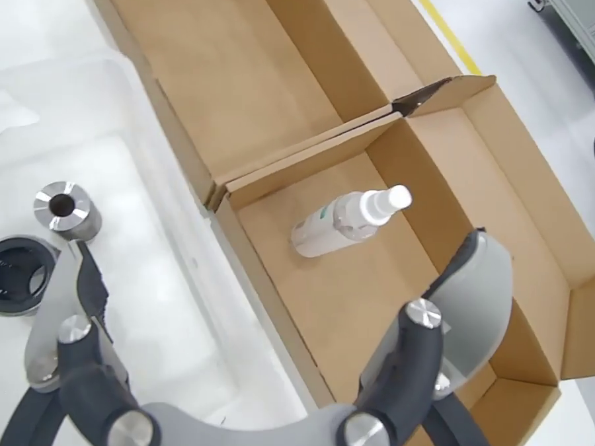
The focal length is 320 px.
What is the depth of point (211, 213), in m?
0.305
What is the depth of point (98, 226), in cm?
27.6
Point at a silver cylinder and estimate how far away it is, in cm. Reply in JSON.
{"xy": [63, 207], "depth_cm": 23.7}
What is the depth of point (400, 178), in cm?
35.4
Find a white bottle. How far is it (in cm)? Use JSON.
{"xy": [351, 219], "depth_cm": 22.7}
